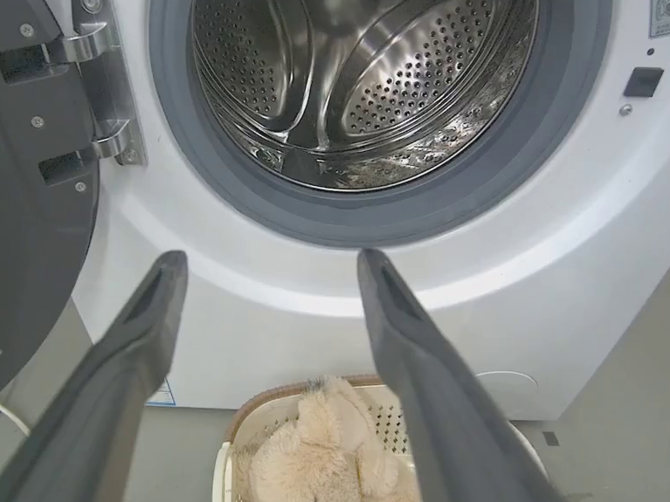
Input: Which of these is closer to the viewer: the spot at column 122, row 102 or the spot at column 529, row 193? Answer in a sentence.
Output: The spot at column 122, row 102 is in front.
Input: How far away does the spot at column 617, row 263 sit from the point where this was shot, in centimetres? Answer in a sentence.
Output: Its depth is about 42.7 cm.
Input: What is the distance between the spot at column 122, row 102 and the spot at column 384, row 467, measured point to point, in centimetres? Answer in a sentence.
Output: It's about 41.0 cm.
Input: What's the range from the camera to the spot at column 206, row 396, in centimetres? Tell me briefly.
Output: Depth: 56.6 cm.
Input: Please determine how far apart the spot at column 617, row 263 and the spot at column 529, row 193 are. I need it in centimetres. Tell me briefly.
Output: 11.4 cm or so.
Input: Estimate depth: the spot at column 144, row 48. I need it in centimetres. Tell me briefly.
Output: Maybe 30.3 cm.
